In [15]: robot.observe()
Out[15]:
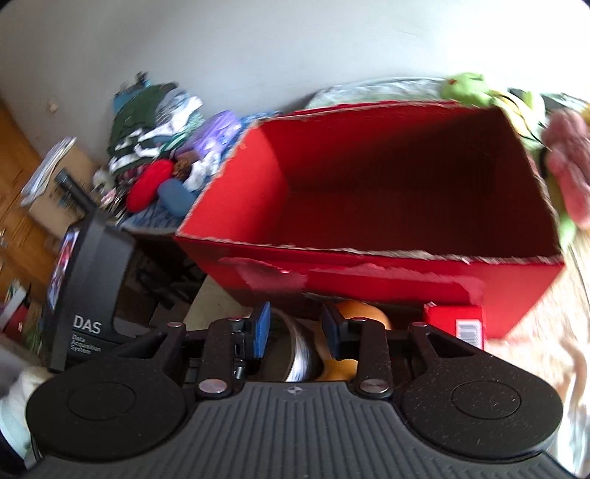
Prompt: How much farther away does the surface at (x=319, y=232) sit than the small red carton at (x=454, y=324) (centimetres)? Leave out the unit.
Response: 19.8

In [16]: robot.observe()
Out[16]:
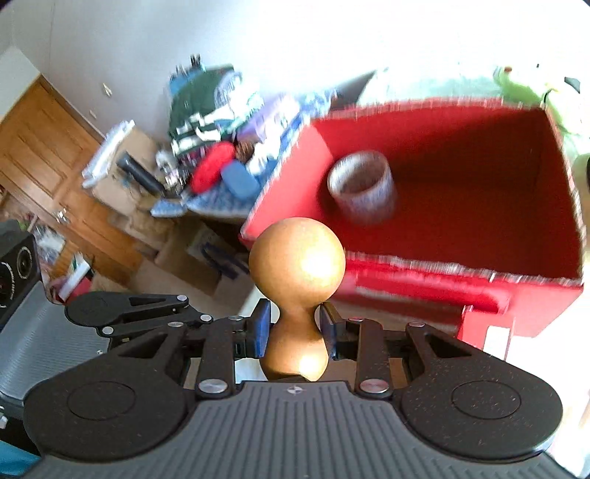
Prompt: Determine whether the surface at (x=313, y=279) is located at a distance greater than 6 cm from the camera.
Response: yep

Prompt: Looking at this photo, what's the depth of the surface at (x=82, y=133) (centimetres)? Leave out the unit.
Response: 171.8

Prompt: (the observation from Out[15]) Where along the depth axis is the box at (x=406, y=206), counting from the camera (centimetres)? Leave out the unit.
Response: 32.4

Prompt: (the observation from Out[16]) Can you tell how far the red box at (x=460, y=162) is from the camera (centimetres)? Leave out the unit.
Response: 27.9

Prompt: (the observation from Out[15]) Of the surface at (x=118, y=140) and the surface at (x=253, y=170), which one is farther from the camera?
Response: surface at (x=118, y=140)

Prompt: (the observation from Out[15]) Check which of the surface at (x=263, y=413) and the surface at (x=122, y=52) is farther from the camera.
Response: surface at (x=122, y=52)

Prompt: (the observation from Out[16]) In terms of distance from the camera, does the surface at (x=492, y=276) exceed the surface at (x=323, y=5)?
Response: nope

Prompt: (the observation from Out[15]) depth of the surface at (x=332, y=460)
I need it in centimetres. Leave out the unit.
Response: 3.5

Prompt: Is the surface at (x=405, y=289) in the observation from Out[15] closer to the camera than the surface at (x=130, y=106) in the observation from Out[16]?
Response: yep

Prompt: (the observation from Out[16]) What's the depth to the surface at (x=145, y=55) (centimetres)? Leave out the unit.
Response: 84.0

